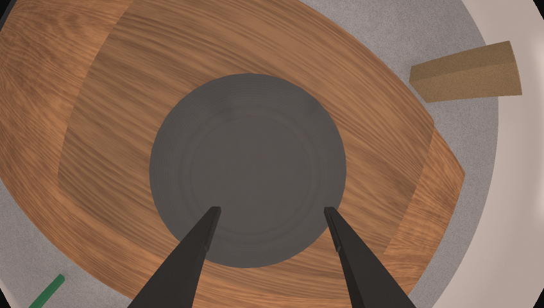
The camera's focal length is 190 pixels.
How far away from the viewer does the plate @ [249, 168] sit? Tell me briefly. The distance between the lens and the plate @ [249, 168] is 22.6 centimeters.
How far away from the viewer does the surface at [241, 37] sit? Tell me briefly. The distance between the lens and the surface at [241, 37] is 21.2 centimeters.
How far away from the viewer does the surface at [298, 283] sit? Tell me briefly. The distance between the lens and the surface at [298, 283] is 26.5 centimeters.
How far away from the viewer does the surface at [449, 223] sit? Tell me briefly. The distance between the lens and the surface at [449, 223] is 139.8 centimeters.
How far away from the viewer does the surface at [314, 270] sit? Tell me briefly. The distance between the lens and the surface at [314, 270] is 26.8 centimeters.
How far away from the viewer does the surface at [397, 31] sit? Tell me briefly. The distance between the lens and the surface at [397, 31] is 98.7 centimeters.
